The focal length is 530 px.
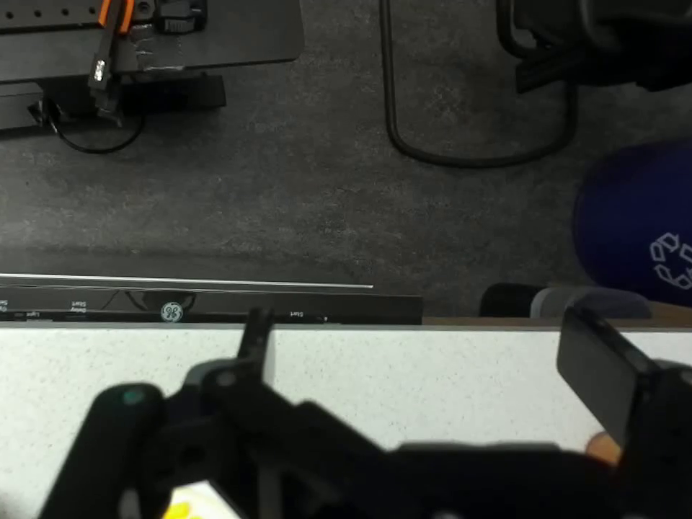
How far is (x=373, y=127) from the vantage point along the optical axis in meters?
1.428

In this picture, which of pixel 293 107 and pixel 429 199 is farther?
pixel 429 199

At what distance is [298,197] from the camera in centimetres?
138.0

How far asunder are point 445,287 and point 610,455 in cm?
96.7

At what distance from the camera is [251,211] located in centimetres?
134.6

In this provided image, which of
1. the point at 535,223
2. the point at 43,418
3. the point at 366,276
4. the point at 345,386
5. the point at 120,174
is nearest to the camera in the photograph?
the point at 43,418

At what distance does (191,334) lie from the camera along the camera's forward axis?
1.513 ft

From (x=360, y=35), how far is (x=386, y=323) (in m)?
1.060

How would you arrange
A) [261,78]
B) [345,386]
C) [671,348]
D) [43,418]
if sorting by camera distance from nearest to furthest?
[43,418]
[345,386]
[671,348]
[261,78]

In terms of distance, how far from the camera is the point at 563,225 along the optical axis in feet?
5.344

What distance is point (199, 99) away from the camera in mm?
1233

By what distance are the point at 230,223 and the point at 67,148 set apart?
42.0 centimetres

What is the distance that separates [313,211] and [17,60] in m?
0.908

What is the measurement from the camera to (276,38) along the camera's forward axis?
0.587 m

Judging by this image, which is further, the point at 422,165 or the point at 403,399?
the point at 422,165

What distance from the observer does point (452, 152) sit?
1501 mm

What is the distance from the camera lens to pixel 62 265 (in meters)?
1.227

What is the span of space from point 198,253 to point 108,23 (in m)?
0.832

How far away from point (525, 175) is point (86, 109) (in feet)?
3.868

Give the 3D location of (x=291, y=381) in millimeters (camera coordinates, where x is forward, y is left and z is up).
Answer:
(492, 51, -114)

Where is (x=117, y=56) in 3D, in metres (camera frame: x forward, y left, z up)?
(0.542, 0.241, 0.214)

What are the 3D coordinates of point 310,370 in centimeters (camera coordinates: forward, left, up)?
(49.7, 3.4, -10.4)

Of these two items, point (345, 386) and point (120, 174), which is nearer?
point (345, 386)
